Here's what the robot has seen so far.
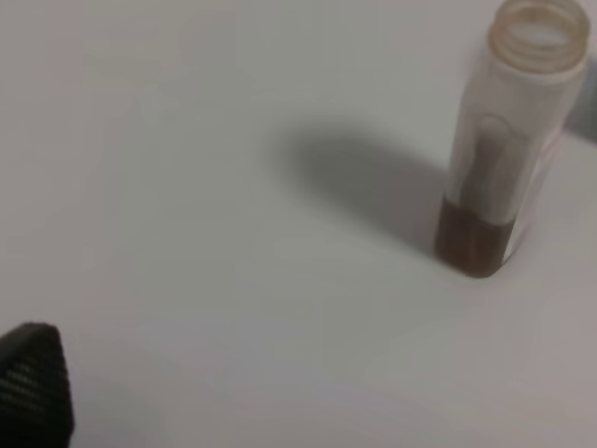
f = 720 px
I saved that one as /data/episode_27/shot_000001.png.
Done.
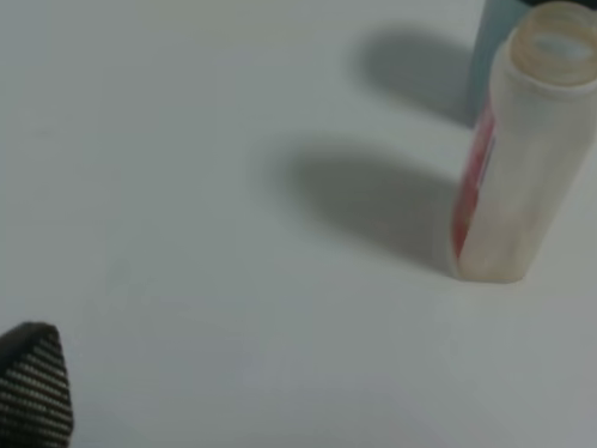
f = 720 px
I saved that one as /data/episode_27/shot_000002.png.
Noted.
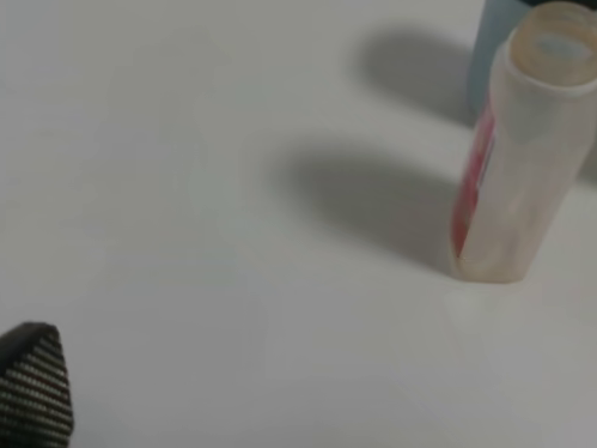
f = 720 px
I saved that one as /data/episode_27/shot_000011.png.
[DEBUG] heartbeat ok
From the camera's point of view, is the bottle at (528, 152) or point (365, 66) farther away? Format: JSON {"result": "point (365, 66)"}
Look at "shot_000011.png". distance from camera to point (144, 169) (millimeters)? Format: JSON {"result_mm": 430}
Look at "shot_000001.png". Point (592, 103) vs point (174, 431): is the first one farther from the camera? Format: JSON {"result": true}
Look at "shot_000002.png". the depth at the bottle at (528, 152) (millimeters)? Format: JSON {"result_mm": 314}
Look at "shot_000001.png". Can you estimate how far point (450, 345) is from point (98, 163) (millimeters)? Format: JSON {"result_mm": 231}
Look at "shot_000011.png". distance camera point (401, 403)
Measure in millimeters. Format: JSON {"result_mm": 347}
